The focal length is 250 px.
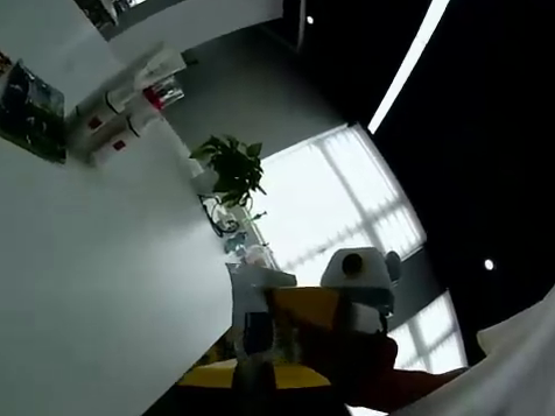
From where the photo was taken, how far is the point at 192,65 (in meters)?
2.909

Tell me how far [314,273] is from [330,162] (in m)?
1.244

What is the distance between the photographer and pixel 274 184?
2644mm

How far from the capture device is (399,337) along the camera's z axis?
90.81 inches

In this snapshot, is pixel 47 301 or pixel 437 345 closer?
pixel 47 301

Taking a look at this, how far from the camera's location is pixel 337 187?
267.9 centimetres

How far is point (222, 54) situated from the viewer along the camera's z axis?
299.0 centimetres

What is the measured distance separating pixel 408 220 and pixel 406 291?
32.40 inches

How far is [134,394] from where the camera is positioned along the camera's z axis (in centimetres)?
13.8

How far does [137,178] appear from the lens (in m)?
0.434

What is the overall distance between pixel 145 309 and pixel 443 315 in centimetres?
337.3

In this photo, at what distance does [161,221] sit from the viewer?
455mm

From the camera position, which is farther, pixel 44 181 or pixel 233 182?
pixel 233 182

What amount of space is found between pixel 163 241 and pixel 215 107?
107.65 inches

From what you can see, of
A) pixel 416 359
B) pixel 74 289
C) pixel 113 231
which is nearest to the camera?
pixel 74 289

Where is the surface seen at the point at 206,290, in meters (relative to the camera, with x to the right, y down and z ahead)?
(-0.153, 0.178, 0.499)

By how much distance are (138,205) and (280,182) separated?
230.7 centimetres

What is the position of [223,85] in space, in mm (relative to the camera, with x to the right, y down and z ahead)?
(-643, -1602, 2850)

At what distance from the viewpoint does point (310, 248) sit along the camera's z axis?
8.194ft

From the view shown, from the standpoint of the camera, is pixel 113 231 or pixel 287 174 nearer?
pixel 113 231

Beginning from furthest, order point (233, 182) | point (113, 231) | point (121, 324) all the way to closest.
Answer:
point (233, 182) > point (113, 231) > point (121, 324)

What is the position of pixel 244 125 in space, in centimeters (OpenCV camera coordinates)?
(-36.2, -96.9, 273.6)

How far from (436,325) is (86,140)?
136.03 inches
